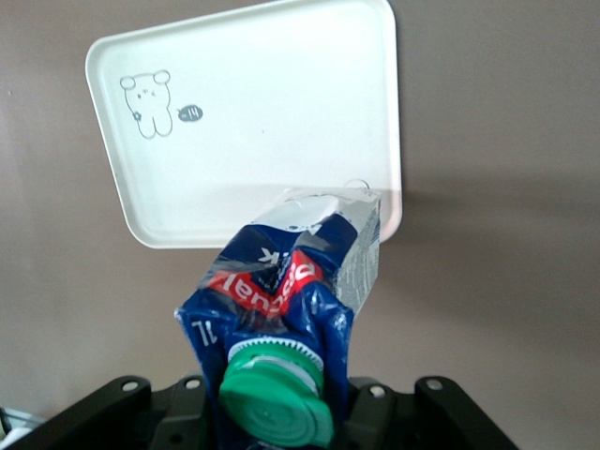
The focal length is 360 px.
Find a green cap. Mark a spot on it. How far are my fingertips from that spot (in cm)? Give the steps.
Where the fingertips would meet: pixel (278, 358), depth ~ 16.4 cm
Green cap: pixel (272, 388), depth ~ 9.1 cm
Forward = object depth - fingertip depth = 9.1 - 16.4 = -7.3 cm
Right of the fingertips ~ 0.3 cm
Down from the fingertips ~ -1.9 cm
Total distance = sqrt(forward**2 + right**2 + down**2) = sqrt((-7.3)**2 + 0.3**2 + (-1.9)**2) = 7.5 cm
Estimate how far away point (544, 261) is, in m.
0.325
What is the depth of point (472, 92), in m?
0.297
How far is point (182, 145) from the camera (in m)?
0.381
